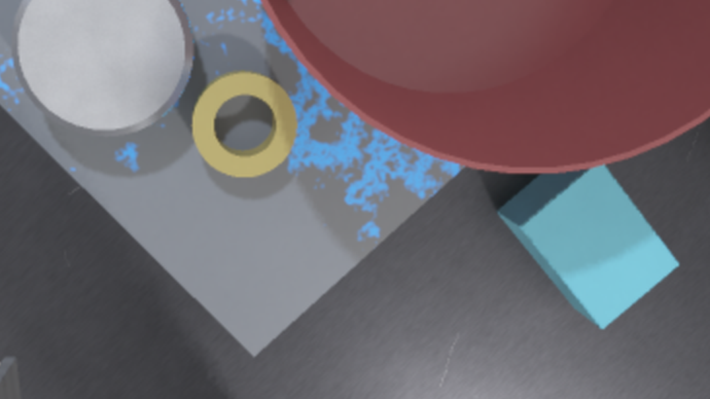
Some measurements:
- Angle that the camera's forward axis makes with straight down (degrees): 18°
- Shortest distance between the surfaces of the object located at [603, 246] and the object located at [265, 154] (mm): 126 millimetres
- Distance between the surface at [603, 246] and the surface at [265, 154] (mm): 188 millimetres
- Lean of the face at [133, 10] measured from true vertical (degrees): 90°
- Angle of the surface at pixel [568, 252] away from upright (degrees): 90°
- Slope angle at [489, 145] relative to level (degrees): 82°
